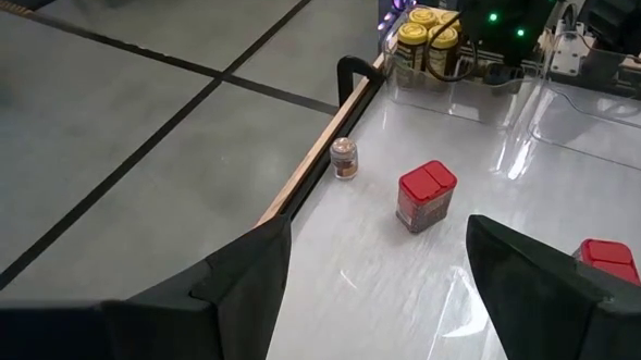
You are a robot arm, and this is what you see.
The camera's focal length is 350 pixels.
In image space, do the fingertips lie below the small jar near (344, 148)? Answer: Yes.
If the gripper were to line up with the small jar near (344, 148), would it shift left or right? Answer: With the gripper as reference, the small jar near (344, 148) sits to the left.
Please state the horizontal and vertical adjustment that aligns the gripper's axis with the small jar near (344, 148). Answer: The sideways and vertical offset from the gripper's axis to the small jar near (344, 148) is 21 mm left and 89 mm down.
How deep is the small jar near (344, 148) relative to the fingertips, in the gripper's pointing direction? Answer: Counting only the direction the gripper points, the small jar near (344, 148) is ahead of the jaw tips by 398 mm.
